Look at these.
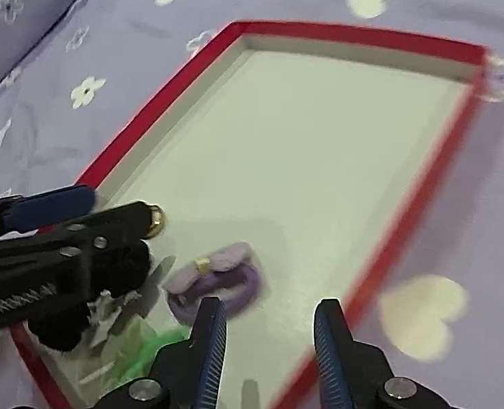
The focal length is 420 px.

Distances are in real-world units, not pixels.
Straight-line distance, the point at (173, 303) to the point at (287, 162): 0.104 metres.
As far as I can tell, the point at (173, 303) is 0.208 metres from the camera.
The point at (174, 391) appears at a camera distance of 0.082 metres.
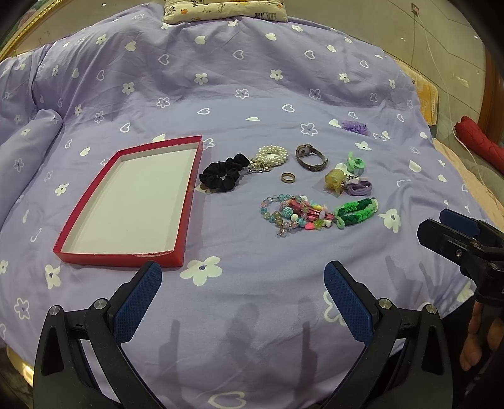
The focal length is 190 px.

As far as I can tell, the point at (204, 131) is 0.436 metres from the camera.
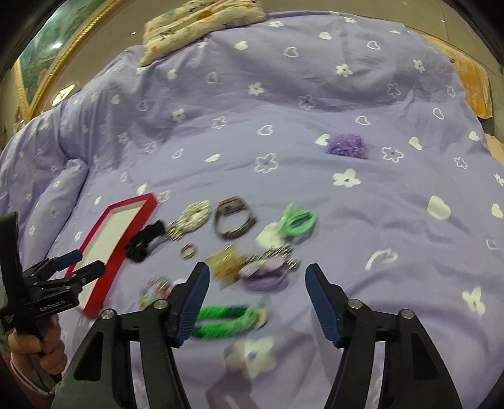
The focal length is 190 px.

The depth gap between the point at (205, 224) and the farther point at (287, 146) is 0.091 metres.
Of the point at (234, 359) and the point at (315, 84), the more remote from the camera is the point at (315, 84).
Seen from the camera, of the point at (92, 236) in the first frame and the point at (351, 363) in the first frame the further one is the point at (92, 236) in the first frame.
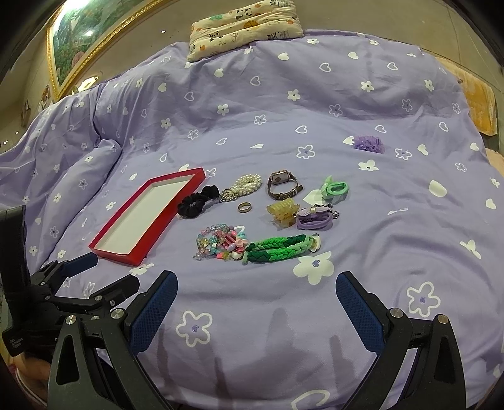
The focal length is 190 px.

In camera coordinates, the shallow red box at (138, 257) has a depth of 0.274 metres.
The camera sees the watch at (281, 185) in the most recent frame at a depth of 0.355 metres.
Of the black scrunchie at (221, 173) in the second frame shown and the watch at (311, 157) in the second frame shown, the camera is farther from the watch.
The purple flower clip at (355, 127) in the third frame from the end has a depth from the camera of 0.416 metres.
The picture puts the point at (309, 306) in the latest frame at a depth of 0.166 metres.
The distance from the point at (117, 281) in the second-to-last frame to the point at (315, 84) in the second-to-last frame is 0.597 metres.
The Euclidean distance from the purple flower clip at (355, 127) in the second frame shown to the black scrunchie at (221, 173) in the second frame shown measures 0.381 metres.
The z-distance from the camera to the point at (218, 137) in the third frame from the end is 0.417 metres.
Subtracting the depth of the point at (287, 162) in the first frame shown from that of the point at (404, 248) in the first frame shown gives -0.065 metres.
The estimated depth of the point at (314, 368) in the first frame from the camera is 0.152 metres.
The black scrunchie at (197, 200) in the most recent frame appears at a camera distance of 0.354 metres.
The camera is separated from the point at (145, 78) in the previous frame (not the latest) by 0.437 metres.
